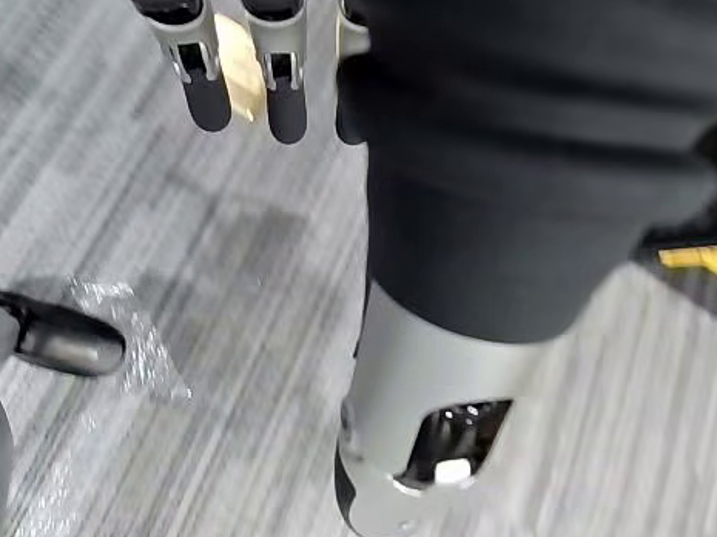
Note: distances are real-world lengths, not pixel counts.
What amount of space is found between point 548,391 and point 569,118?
77.2 cm

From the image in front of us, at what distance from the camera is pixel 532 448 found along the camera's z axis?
739mm

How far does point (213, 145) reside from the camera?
66.2cm

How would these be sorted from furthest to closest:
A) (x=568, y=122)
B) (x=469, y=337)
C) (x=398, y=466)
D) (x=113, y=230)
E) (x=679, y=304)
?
(x=679, y=304) > (x=113, y=230) > (x=398, y=466) > (x=469, y=337) > (x=568, y=122)

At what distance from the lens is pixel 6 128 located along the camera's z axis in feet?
1.92

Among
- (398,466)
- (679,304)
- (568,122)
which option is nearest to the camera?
(568,122)

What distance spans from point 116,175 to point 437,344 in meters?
0.64

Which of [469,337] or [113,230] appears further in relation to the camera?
[113,230]

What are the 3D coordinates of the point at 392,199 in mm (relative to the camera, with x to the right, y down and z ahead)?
(6, -13, 86)

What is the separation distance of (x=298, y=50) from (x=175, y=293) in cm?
53.3

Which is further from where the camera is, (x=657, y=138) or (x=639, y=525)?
(x=639, y=525)

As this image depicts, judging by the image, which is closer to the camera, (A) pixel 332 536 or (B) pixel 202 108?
(B) pixel 202 108

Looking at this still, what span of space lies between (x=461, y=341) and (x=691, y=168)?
0.167 ft

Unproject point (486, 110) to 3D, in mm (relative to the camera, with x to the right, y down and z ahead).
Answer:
(18, -23, 67)

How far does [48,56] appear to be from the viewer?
0.61 meters

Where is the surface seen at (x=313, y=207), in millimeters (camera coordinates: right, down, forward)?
(-68, -93, 700)

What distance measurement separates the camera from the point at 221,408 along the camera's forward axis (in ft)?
2.07

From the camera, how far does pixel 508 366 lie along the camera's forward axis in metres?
0.12

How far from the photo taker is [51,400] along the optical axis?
57.6 cm

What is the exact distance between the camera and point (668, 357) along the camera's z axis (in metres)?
0.85

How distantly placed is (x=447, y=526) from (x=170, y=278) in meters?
0.52

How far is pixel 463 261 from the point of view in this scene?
0.08 metres

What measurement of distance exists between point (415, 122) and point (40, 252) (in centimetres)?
65.9
